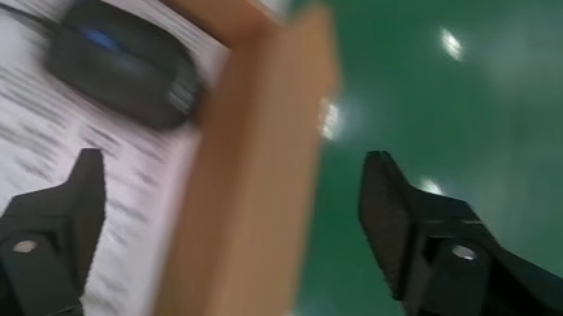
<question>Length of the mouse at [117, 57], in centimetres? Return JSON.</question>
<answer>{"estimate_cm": 8.5}</answer>
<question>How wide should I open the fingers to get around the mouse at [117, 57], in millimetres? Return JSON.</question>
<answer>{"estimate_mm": 50}</answer>
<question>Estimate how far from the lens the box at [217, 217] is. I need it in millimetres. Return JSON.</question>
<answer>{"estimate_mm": 296}</answer>
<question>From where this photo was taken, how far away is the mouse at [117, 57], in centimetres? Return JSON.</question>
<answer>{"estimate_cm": 28.4}</answer>
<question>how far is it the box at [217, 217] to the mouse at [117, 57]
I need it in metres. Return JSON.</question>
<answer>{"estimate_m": 0.096}</answer>
